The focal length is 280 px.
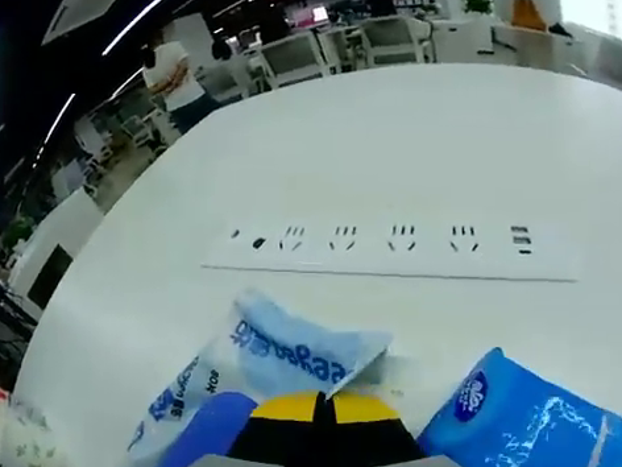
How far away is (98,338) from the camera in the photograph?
0.231m

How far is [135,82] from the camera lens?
12.036 ft

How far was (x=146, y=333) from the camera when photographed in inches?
8.29

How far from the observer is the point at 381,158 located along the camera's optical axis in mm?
274

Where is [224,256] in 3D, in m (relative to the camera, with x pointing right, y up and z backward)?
(-0.078, -0.020, -0.243)

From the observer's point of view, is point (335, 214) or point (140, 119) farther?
point (140, 119)

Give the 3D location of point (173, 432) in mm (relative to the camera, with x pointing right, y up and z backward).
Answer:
(-83, -112, -117)

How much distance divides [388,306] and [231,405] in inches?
4.13

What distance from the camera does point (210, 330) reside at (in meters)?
0.185

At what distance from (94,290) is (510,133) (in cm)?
57.8

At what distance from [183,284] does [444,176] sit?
25.6 centimetres

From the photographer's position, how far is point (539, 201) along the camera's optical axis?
16.8 centimetres

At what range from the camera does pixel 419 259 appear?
171 mm

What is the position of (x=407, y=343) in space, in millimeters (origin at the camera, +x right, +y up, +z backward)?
(52, -58, -134)

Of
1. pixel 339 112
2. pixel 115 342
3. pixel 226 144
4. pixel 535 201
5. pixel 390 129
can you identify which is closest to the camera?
pixel 535 201

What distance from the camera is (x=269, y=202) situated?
28.2cm

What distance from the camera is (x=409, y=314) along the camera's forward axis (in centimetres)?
14.6

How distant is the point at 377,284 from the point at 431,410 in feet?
0.275

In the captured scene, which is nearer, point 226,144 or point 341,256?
point 341,256

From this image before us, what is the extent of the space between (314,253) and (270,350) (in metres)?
0.080

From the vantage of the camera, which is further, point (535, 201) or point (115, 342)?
point (115, 342)

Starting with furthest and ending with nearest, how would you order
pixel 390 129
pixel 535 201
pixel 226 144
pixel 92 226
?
pixel 92 226 → pixel 226 144 → pixel 390 129 → pixel 535 201

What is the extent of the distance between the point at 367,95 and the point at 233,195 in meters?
0.306
